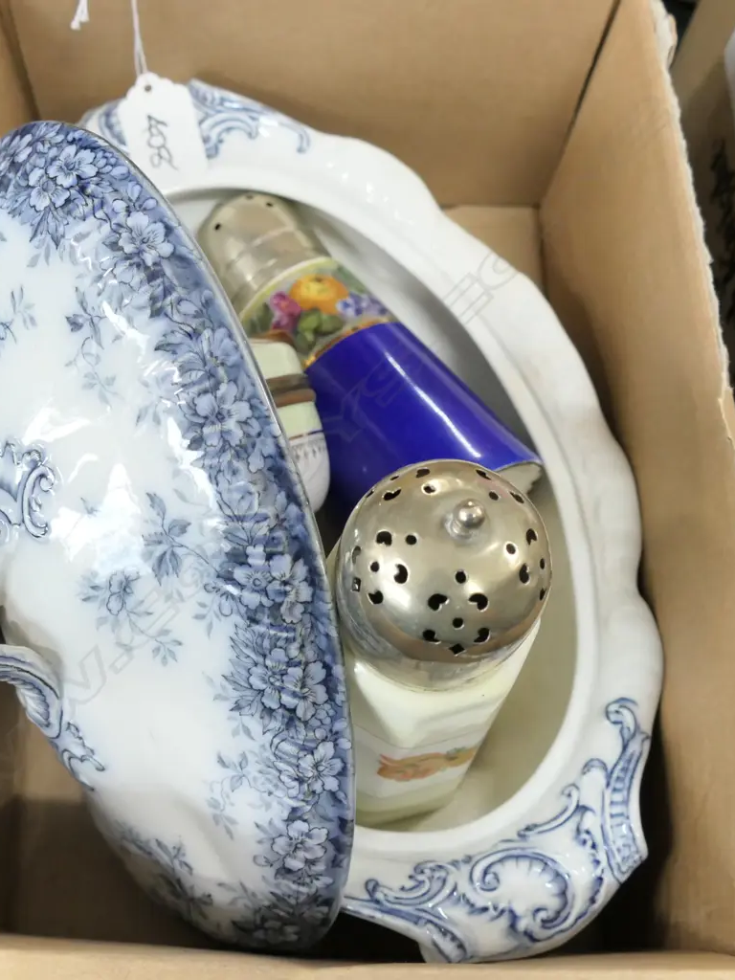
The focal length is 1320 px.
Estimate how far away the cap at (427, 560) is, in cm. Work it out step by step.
Endpoints: (440, 460), (440, 688)
True size ≈ 5.8 cm
Apparent size = 688 - 460 = 228 px
Depth = focal length · true size / apparent size = 1320 · 5.8 / 228 = 33.6 cm
